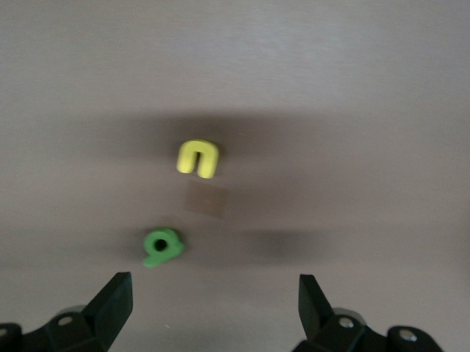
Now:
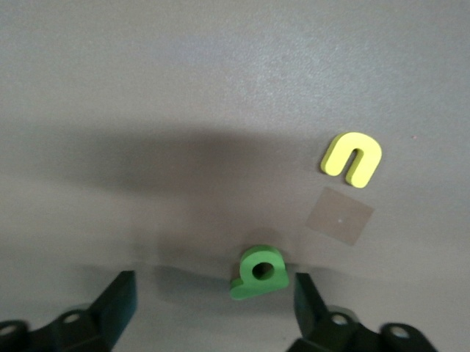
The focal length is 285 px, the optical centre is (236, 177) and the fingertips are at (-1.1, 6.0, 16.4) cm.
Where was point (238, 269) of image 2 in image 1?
[144, 246]
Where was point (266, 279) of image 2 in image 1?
[164, 250]
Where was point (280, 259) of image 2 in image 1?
[171, 235]
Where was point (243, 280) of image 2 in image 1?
[149, 253]
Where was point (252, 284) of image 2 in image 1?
[156, 255]
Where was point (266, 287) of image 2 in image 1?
[166, 255]
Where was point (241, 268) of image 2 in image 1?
[145, 245]
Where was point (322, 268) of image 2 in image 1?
[205, 236]
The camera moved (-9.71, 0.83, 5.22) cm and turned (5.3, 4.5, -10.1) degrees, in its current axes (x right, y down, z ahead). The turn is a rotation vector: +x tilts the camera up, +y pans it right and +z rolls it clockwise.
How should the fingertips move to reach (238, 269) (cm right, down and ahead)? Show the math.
In image 1: (144, 246)
Lens distortion: small
With the camera's turn undone = (144, 246) rotated by (-5.3, -4.5, 10.1) degrees = (102, 257)
Disparity in x = 102 − 238 = -136 px
Pixels from centre = 102 − 236 = -134 px
Depth = (focal length × move right − pixels from centre × move ahead) / disparity = (285 × (-9.71) − (-134) × 5.22) / (-136) = (-2767.35 − (-699.48)) / (-136) = -2067.87 / (-136) = 15.2 cm
Right of the camera = (x − centre x) × depth / focal length = (238 − 236) × 15.2 / 285 = 0.1 cm
Down from the camera = (y − centre y) × depth / focal length = (269 − 177) × 15.2 / 285 = 4.9 cm
Offset = (right, down, depth) − fingertips = (0.1, 4.9, 15.2) − (-1.1, 6.0, 16.4) = (1.2, -1.1, -1.2) cm
If I closed now, would that point be between the fingertips? maybe
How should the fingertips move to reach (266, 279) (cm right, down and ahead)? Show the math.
In image 1: (164, 250)
Lens distortion: small
With the camera's turn undone = (164, 250) rotated by (-5.3, -4.5, 10.1) degrees = (123, 264)
Disparity in x = 123 − 266 = -143 px
Pixels from centre = 123 − 236 = -113 px
Depth = (focal length × move right − pixels from centre × move ahead) / disparity = (285 × (-9.71) − (-113) × 5.22) / (-143) = (-2767.35 − (-589.86)) / (-143) = -2177.49 / (-143) = 15.2 cm
Right of the camera = (x − centre x) × depth / focal length = (266 − 236) × 15.2 / 285 = 1.6 cm
Down from the camera = (y − centre y) × depth / focal length = (279 − 177) × 15.2 / 285 = 5.4 cm
Offset = (right, down, depth) − fingertips = (1.6, 5.4, 15.2) − (-1.1, 6.0, 16.4) = (2.7, -0.6, -1.2) cm
If I closed now, would that point be between the fingertips? maybe
